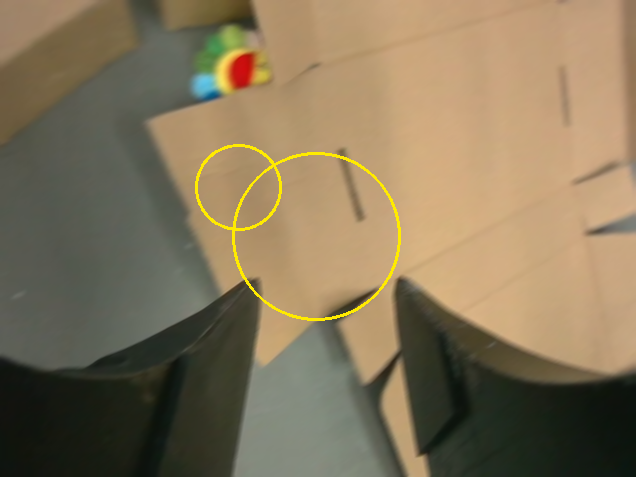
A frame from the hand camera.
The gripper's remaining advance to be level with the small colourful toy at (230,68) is 171 mm.
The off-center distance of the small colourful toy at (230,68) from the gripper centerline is 64 mm to the left.
